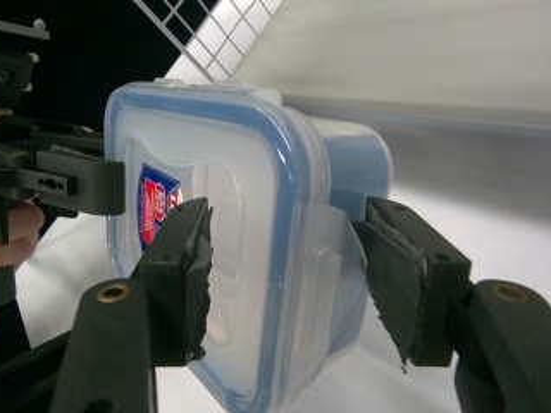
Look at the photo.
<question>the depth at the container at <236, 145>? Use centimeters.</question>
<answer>Around 8.8 cm.</answer>
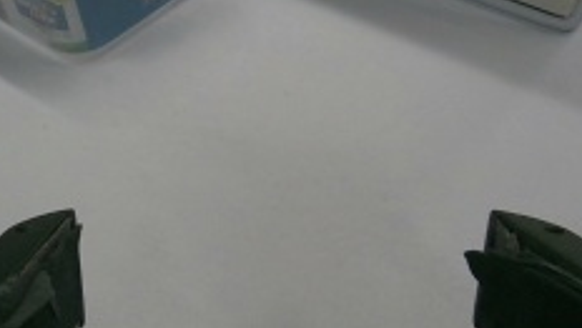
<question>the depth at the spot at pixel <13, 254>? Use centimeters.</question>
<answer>Around 7.5 cm.</answer>
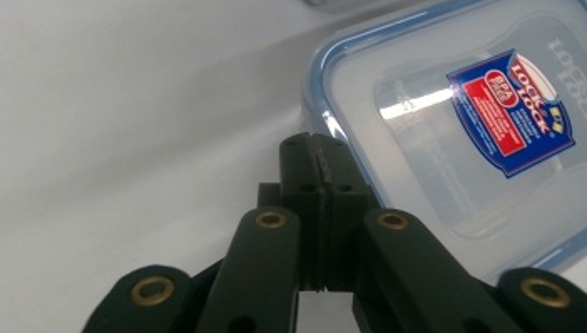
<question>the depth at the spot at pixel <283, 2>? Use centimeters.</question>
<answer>Around 17.0 cm.</answer>
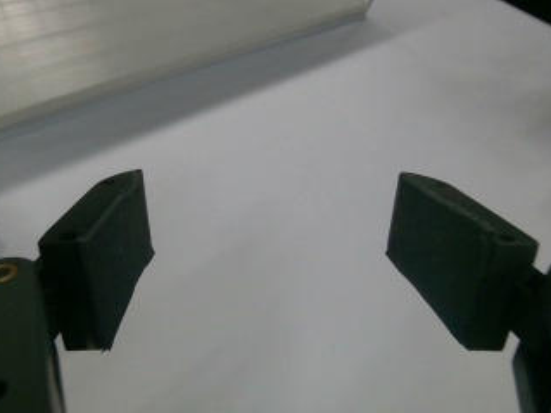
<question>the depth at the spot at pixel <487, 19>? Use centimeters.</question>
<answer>Around 47.4 cm.</answer>
